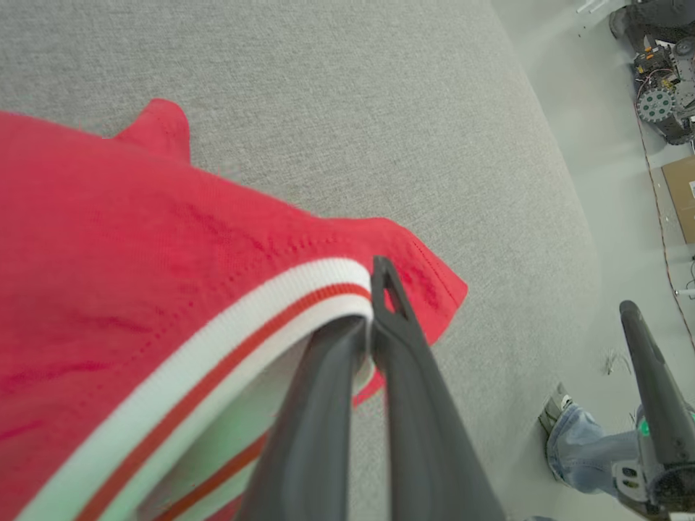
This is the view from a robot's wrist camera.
Is the spot at 588,191 at less than 320 cm from the camera? Yes.
Find out if the spot at 457,332 is farther than 60 cm from the camera No.
What's the distance to the spot at 205,127 from the camera position? Give it in cm. No need to be exact. 18 cm.
Distance from camera to the spot at 528,317 minus distance to the spot at 483,364: what is it? Give it in cm. No need to be exact. 5 cm.
Report the depth value at the spot at 596,120. Give it in cm. No need to be exact. 188 cm.
Could you work out the distance between the spot at 528,317 and the spot at 457,332? Give it in cm. No need to be exact. 11 cm.
Distance of the spot at 497,275 from the lens? Give it in cm. No need to be exact. 31 cm.
